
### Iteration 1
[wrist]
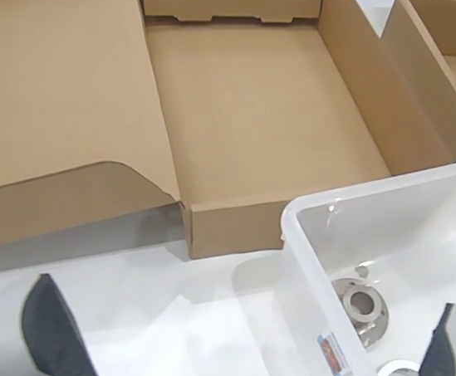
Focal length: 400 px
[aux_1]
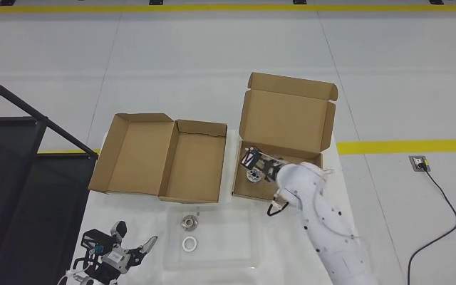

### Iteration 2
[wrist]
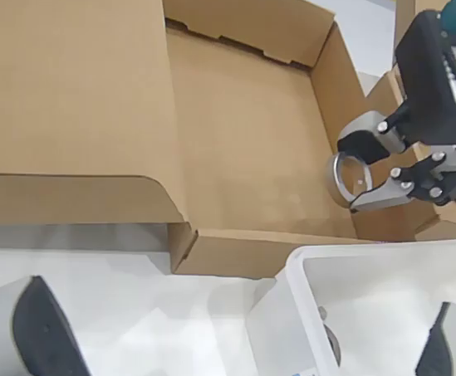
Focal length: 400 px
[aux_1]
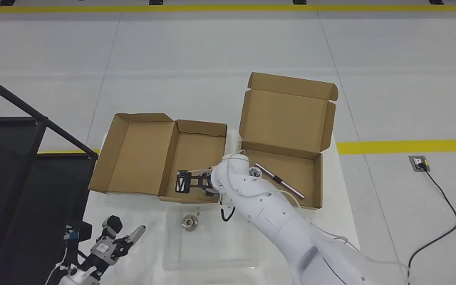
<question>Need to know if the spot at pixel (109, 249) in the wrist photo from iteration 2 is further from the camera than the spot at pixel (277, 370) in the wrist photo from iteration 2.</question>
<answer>yes</answer>
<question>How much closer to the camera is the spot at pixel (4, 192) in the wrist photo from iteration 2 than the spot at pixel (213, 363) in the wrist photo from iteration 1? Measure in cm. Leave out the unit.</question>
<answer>4.8</answer>
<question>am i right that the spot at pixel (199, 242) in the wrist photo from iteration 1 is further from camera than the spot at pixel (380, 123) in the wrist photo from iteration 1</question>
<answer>no</answer>
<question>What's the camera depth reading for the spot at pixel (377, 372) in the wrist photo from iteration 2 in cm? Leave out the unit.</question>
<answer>33.7</answer>
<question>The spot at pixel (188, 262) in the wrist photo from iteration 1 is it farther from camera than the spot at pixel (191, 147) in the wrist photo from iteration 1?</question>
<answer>no</answer>
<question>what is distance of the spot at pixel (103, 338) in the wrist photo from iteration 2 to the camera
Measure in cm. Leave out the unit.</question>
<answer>26.2</answer>
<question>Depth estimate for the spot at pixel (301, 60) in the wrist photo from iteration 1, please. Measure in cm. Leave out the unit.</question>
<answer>48.8</answer>
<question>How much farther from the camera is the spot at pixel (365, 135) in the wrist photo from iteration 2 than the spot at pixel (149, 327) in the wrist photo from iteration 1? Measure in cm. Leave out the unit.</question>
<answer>7.2</answer>
